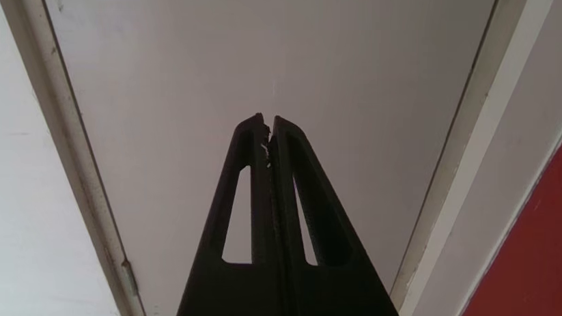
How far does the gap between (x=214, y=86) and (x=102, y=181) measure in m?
0.242

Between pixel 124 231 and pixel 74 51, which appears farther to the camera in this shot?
pixel 124 231

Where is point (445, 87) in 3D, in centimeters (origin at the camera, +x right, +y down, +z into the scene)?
(20.6, -9.0, 58.8)

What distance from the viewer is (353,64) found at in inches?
21.80

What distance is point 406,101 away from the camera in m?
0.597

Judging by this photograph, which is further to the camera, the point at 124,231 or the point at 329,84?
the point at 124,231

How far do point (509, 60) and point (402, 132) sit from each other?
0.151 meters

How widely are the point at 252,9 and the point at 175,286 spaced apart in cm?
56.3

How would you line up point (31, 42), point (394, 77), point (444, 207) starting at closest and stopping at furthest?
point (31, 42) → point (394, 77) → point (444, 207)

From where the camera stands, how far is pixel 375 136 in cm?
63.0

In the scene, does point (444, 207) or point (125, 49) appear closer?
point (125, 49)

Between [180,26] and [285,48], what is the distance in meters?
0.125

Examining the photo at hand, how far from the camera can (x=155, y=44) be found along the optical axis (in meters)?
0.510

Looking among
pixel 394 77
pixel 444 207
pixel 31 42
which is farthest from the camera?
pixel 444 207

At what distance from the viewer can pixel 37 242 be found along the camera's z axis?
685mm

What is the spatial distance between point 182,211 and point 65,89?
0.266 meters

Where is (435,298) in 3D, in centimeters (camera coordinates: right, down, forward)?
(27.8, 25.7, 85.1)

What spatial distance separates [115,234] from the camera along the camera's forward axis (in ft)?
2.379

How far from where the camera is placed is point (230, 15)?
0.496 m

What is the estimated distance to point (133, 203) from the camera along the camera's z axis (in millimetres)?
681

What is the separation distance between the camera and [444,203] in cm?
72.2

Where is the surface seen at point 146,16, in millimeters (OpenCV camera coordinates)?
(-153, -161, 487)

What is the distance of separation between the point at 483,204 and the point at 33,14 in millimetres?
652
